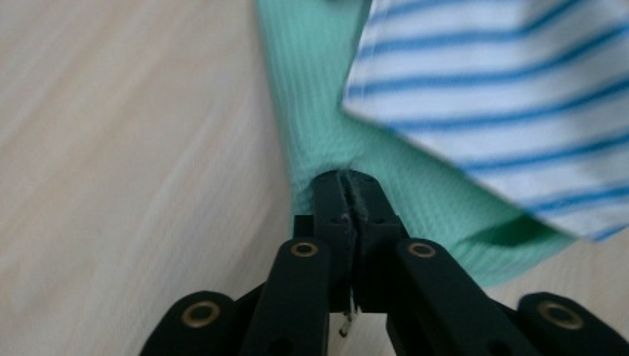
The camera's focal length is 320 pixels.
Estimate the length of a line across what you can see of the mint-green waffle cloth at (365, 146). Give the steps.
Actual span ≈ 12.2 cm
Edges: (259, 23), (484, 286)
Span in the image = √((484 − 259)² + (286 − 23)²) = 346 px
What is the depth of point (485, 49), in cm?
11.7
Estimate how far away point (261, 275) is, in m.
0.11
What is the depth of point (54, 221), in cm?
11.4
